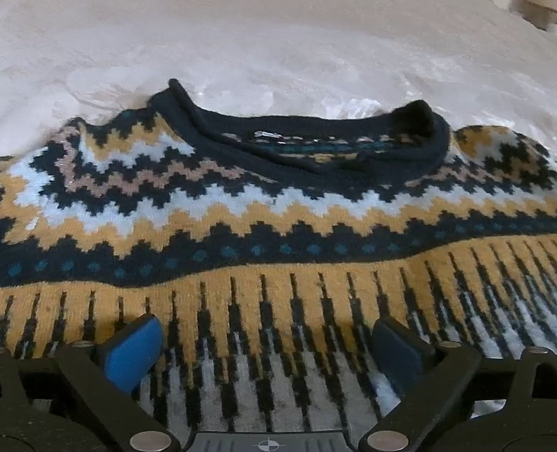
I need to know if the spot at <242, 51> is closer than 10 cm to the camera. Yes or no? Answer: No
